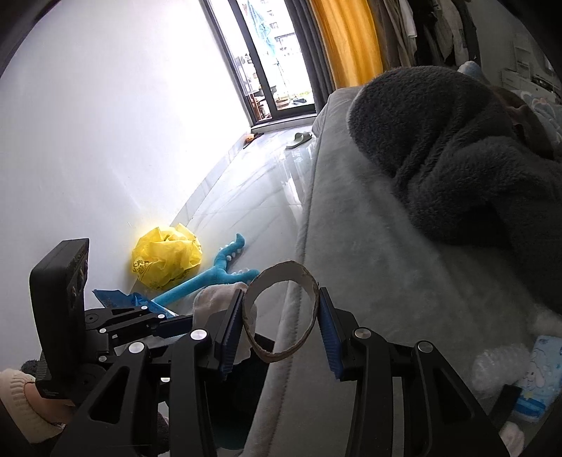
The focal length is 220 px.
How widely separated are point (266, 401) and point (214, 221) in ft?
3.512

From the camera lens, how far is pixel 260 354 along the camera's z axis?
10.2 cm

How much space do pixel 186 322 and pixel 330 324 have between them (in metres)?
0.147

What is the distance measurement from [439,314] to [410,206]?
0.379ft

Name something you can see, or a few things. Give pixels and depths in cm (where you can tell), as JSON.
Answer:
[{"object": "cardboard tube", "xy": [281, 312]}, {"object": "crumpled yellow plastic bag", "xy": [167, 260], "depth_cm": 81.9}, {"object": "pale floor", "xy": [245, 196], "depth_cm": 120.4}, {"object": "balcony door", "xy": [266, 63], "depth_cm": 157.0}, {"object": "yellow curtain", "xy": [347, 38]}, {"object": "dark fleece blanket", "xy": [456, 158], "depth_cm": 12.7}]

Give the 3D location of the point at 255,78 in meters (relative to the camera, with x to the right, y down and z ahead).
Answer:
(-0.250, -1.580, 1.713)

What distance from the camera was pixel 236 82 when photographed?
167.0 cm

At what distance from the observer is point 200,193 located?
1.323m

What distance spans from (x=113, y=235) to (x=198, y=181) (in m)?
0.693

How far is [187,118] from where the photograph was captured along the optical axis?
3.842 feet

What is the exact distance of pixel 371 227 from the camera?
0.738 feet

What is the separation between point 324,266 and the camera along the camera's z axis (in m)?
0.215

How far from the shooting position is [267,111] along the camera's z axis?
2.019 metres

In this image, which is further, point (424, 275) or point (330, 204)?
point (330, 204)

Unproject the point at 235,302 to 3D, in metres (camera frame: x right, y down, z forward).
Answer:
(-0.023, 0.033, 0.104)

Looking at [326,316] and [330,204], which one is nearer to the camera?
[326,316]

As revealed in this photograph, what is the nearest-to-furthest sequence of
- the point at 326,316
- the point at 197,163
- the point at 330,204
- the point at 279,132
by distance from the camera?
the point at 326,316 → the point at 330,204 → the point at 197,163 → the point at 279,132

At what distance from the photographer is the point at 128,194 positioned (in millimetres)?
822
